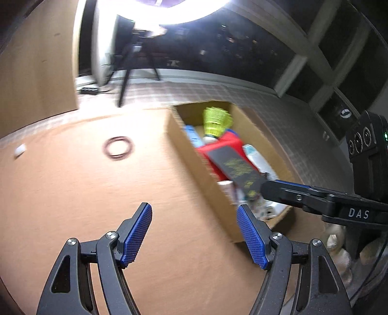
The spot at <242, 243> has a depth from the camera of 22.0 centimetres.
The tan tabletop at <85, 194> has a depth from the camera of 18.5 centimetres.
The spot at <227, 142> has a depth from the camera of 26.0 centimetres.
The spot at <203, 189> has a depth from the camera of 23.8 centimetres.
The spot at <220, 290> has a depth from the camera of 16.6 centimetres.
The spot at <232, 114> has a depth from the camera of 34.0 centimetres.
